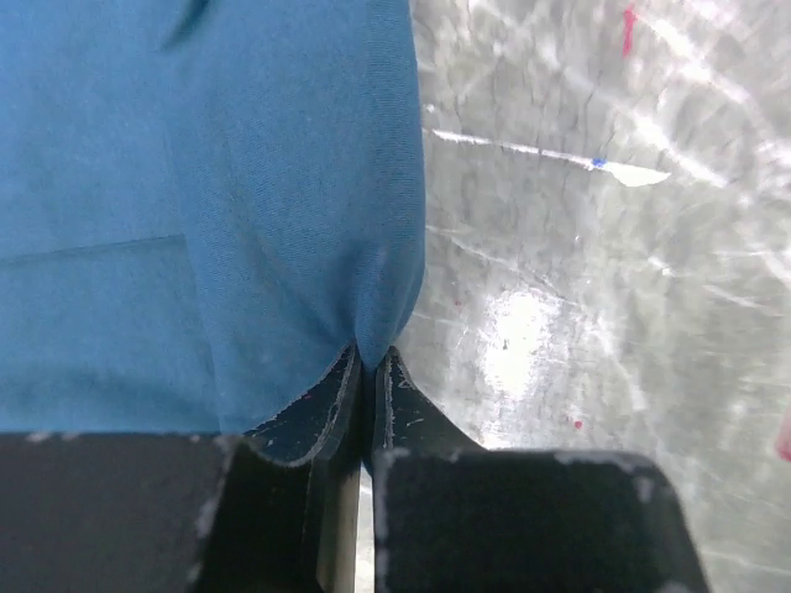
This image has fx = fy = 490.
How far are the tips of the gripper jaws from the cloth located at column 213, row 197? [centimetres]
8.1
